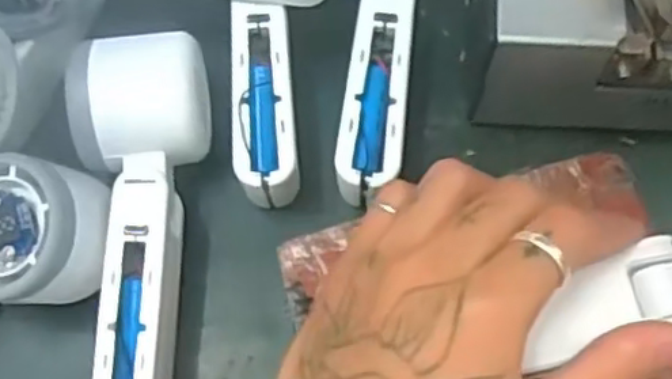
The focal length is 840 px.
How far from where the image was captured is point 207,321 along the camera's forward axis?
14.29 inches

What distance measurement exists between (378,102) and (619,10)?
0.104 metres

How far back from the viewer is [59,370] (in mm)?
352

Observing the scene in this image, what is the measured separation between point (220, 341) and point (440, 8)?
0.192m

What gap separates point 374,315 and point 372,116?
0.120 m

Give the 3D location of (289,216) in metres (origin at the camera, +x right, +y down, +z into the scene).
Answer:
(-0.021, 0.012, 0.379)

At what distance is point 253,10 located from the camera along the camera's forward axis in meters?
0.368

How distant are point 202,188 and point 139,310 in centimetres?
7.8

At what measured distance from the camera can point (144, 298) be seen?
0.324 metres

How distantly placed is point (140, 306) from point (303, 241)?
0.069 m

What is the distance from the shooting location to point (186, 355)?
14.07 inches

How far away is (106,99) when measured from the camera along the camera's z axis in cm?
34.1

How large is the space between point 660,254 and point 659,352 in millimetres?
41

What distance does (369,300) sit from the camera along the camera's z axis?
27.2 cm

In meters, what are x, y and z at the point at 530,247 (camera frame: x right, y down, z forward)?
(0.061, 0.018, 0.263)

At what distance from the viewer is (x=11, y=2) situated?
1.133 feet

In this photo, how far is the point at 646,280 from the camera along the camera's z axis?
30.8 cm

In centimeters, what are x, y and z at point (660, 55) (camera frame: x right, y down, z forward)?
(12.5, -5.2, 32.4)
